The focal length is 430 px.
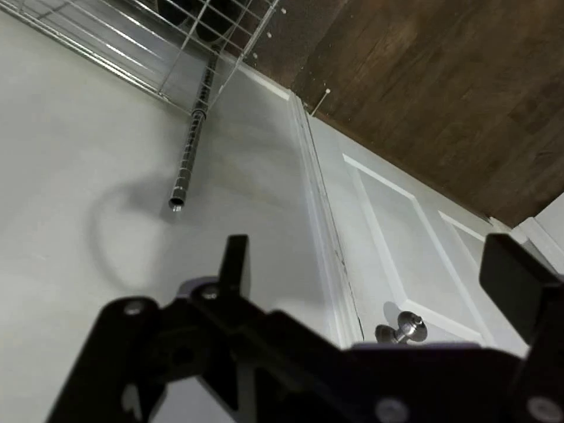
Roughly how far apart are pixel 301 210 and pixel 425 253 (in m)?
0.44

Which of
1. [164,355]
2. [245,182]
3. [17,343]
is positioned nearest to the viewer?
[164,355]

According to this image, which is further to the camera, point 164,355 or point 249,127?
point 249,127

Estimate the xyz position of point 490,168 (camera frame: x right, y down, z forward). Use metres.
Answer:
(0.821, -0.168, 1.689)

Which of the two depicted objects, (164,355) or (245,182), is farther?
(245,182)

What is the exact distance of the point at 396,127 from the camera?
154.5cm

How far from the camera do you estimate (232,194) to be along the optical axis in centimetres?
74.3

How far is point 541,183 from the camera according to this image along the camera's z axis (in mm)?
1752

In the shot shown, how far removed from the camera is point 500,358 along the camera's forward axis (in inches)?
3.70

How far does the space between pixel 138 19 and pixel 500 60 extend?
1128mm

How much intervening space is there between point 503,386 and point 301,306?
1.781ft

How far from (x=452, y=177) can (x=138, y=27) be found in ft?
4.09

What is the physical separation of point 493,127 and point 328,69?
66.4 cm

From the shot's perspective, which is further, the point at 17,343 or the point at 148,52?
the point at 148,52

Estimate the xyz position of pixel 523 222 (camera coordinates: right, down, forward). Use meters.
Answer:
(1.052, 0.050, 1.863)

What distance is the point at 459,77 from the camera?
4.736 feet

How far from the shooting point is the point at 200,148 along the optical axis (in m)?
0.80

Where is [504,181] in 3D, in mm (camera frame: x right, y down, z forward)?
(902, -120, 1733)

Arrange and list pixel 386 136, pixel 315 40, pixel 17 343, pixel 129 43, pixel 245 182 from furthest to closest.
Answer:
pixel 386 136 → pixel 315 40 → pixel 129 43 → pixel 245 182 → pixel 17 343

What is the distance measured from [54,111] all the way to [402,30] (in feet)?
3.55

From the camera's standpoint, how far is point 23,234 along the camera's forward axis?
0.45 metres

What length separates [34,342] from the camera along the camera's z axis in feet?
1.22

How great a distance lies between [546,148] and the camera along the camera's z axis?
1.65 m
